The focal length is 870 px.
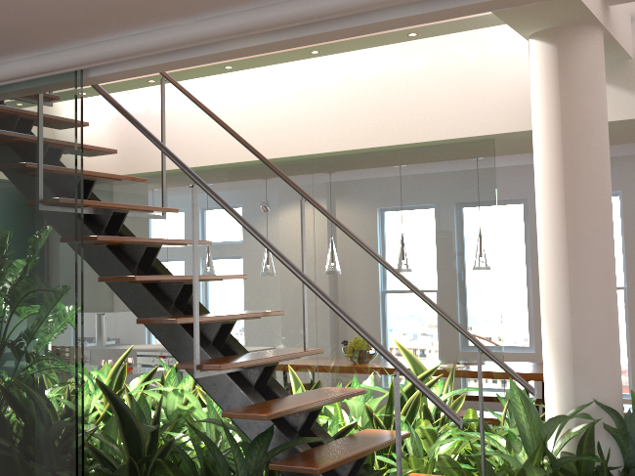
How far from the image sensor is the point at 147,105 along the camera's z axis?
6.06 metres

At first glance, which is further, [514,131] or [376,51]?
[376,51]

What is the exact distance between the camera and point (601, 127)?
3824mm

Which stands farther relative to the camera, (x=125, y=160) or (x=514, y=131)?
(x=125, y=160)

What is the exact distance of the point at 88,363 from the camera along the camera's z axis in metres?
6.45

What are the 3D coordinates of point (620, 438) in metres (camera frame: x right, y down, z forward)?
(1.27, 0.84, 3.69)

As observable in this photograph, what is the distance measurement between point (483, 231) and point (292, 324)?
1398 millimetres

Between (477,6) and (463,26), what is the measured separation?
1766 mm

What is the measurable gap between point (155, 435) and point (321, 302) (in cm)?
181

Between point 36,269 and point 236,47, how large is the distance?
1.16m

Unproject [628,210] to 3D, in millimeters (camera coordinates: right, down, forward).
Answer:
(3203, -284, 8998)

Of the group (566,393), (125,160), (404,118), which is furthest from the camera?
(125,160)

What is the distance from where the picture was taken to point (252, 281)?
5750mm

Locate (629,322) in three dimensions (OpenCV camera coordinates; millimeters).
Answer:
(3187, 855, 8967)

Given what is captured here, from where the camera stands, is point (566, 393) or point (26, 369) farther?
point (566, 393)

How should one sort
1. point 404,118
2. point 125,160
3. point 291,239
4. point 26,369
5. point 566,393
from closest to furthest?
point 26,369, point 566,393, point 404,118, point 291,239, point 125,160

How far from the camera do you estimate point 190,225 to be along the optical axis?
19.8 feet

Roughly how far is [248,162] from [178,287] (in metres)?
2.16

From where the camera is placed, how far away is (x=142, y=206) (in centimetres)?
400

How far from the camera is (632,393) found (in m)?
4.52

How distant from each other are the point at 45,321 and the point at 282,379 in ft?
8.45

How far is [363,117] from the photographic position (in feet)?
17.1

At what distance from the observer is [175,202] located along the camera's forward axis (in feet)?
20.0
